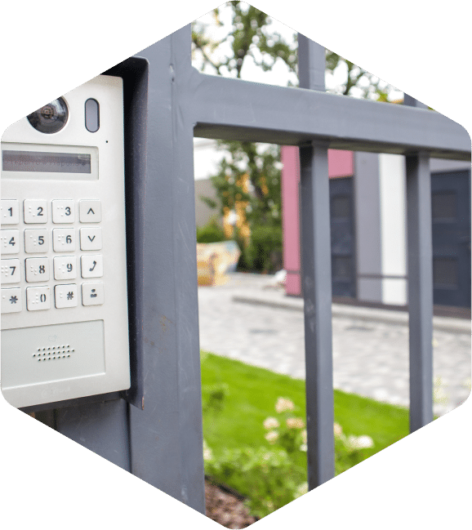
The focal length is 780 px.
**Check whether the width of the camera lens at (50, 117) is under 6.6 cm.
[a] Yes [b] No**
[a] Yes

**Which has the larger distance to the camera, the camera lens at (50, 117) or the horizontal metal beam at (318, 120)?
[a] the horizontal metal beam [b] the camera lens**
[a] the horizontal metal beam

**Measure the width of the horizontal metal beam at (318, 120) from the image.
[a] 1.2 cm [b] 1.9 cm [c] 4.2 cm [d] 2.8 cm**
[c] 4.2 cm

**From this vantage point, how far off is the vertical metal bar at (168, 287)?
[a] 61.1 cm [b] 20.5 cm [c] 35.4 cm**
[a] 61.1 cm

